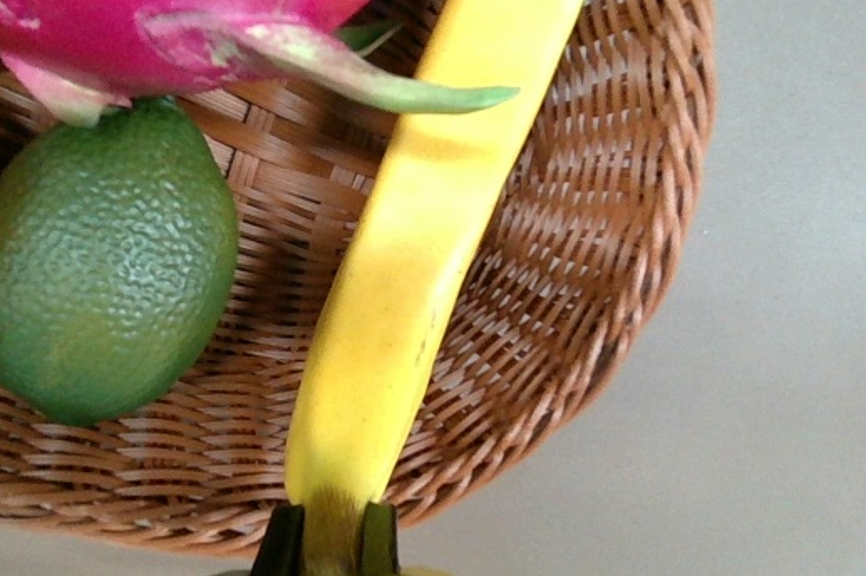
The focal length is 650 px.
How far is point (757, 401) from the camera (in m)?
0.330
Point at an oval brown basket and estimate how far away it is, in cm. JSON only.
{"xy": [578, 255], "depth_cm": 21.8}
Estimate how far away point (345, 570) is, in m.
0.139
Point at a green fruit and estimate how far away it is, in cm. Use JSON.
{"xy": [101, 250], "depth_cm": 15.4}
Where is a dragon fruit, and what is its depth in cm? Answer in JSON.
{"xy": [109, 0], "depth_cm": 10.5}
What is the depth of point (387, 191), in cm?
14.5
